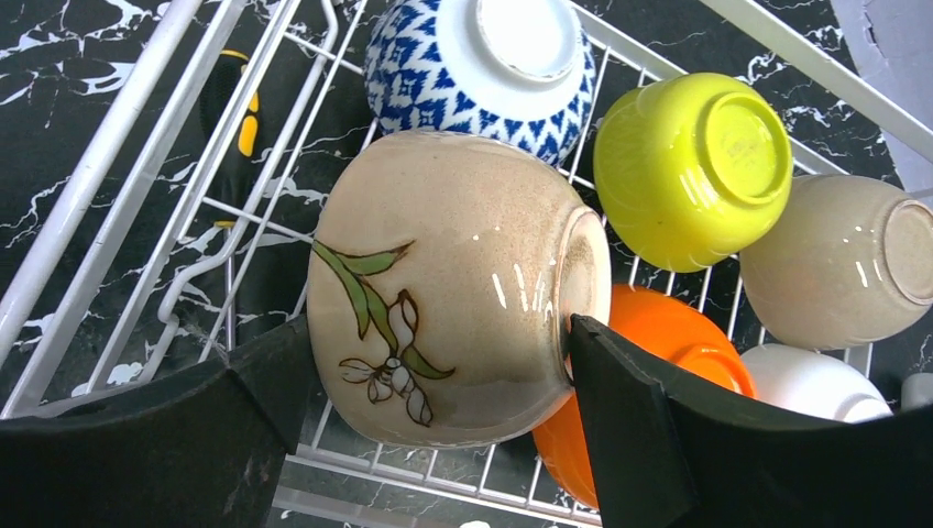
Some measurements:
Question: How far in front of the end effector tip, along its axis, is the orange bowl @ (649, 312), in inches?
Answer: ~1.7 inches

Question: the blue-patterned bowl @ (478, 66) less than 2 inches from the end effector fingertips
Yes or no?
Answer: No

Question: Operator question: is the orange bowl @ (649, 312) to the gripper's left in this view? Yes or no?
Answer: No

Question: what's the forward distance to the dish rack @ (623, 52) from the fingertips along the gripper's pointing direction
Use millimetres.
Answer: ~189 millimetres

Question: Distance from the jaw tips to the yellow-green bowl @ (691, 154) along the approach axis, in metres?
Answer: ~0.104 metres

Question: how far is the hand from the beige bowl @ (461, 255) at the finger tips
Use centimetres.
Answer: ~3.5 centimetres

